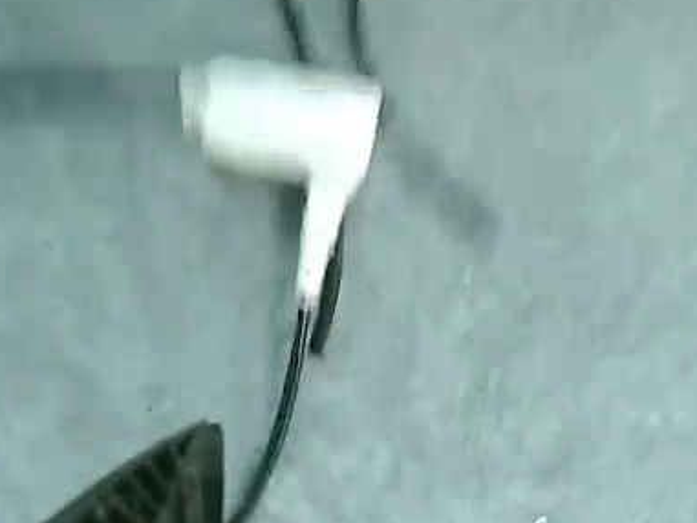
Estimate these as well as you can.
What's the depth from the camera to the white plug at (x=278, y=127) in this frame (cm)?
It's 22.8 centimetres away.

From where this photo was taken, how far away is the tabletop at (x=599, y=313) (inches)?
Approximately 10.4 inches.

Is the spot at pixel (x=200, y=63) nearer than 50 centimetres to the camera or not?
yes

